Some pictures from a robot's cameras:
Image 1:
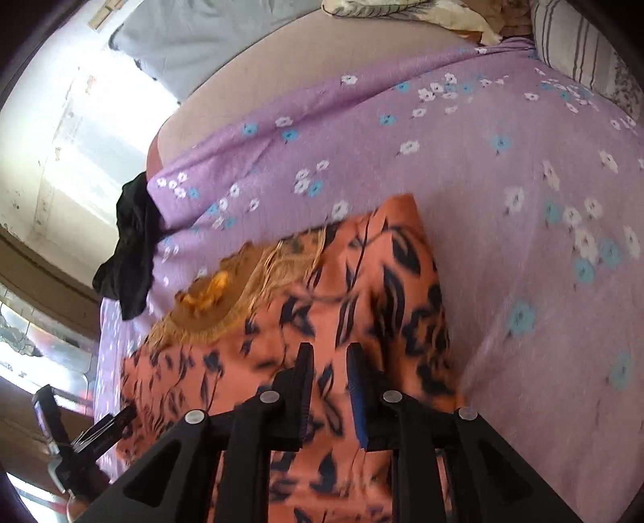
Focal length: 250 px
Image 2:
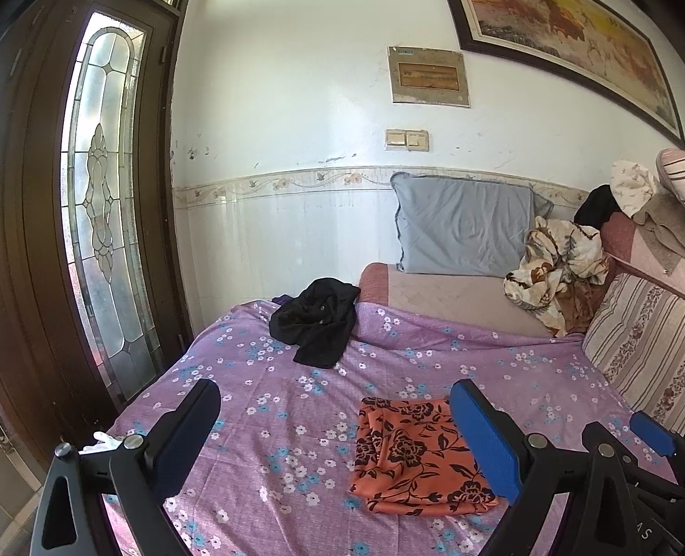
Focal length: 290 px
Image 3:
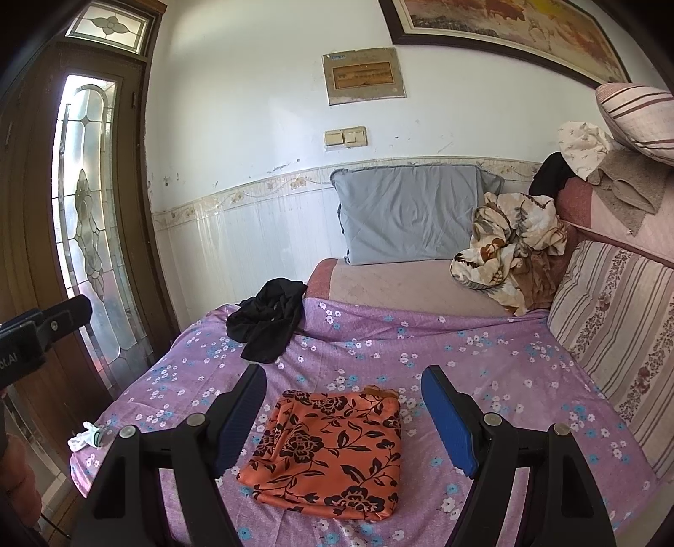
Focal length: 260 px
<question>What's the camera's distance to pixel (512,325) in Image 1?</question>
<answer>Depth: 11.1 cm.</answer>
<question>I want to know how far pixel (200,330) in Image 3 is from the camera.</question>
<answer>Roughly 92.6 cm from the viewpoint.</answer>
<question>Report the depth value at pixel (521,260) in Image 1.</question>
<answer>Looks like 12.1 cm.</answer>
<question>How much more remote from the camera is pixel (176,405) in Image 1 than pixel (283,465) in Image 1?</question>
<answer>It's 6.6 cm farther away.</answer>
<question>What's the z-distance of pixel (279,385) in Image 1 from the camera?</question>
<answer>That's 8.8 cm.</answer>
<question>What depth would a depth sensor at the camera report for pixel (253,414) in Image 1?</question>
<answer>Roughly 6.7 cm from the viewpoint.</answer>
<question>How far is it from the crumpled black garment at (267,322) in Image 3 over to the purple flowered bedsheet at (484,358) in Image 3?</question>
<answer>roughly 66.5 cm</answer>
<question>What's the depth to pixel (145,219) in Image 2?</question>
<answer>The camera is 94.8 cm from pixel (145,219) in Image 2.</answer>
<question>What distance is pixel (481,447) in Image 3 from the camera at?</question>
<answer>It's about 6.5 cm away.</answer>
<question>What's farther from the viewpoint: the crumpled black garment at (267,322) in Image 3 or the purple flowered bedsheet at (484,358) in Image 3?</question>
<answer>the crumpled black garment</answer>
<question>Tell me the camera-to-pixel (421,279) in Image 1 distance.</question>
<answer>Roughly 12.5 cm from the viewpoint.</answer>
